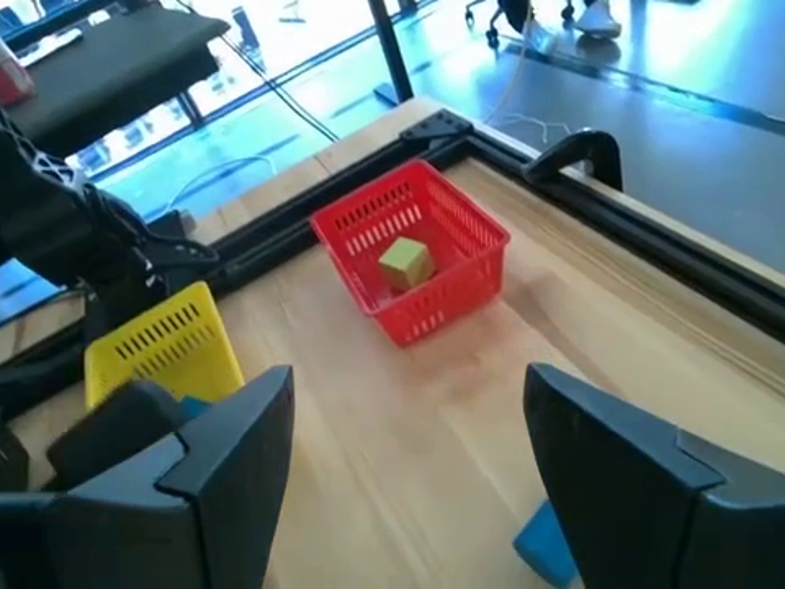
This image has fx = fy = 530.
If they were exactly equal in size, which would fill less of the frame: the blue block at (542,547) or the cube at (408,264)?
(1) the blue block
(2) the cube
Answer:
(2) the cube
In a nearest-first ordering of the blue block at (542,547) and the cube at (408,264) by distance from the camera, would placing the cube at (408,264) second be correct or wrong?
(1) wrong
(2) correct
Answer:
(2) correct
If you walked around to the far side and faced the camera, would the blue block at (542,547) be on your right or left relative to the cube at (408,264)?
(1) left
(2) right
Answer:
(1) left
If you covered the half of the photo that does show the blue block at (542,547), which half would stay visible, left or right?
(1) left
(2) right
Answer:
(1) left
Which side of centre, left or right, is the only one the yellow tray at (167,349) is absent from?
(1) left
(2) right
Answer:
(2) right
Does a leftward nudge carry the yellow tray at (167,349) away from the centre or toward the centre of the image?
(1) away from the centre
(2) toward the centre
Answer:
(1) away from the centre
